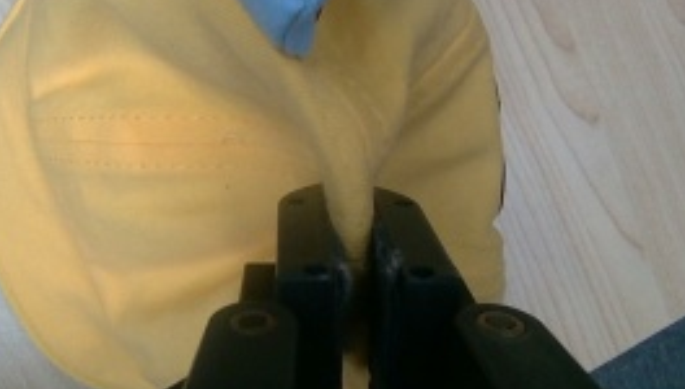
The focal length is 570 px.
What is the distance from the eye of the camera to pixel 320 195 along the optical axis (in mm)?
109

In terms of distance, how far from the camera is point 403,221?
9.6 cm

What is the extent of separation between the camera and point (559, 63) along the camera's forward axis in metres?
0.255

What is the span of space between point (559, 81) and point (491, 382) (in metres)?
0.219

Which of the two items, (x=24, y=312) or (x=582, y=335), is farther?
(x=582, y=335)

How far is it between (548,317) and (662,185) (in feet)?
0.269

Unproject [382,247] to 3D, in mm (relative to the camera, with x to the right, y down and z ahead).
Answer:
(6, 8, 90)

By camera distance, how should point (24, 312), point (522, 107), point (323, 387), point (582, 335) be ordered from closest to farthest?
point (323, 387), point (24, 312), point (522, 107), point (582, 335)

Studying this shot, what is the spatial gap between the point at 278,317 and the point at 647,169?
0.251m

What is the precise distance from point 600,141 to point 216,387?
24.7cm

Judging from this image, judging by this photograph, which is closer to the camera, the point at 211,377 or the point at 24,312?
the point at 211,377

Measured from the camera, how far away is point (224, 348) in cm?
6.6

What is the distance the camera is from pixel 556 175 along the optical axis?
0.261 meters

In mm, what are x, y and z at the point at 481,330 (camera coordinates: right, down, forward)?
(17, 17, 73)

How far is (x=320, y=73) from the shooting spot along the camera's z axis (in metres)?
0.100

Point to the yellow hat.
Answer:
[128, 159]

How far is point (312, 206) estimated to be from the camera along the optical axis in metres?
0.102

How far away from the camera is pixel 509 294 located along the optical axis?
0.261m
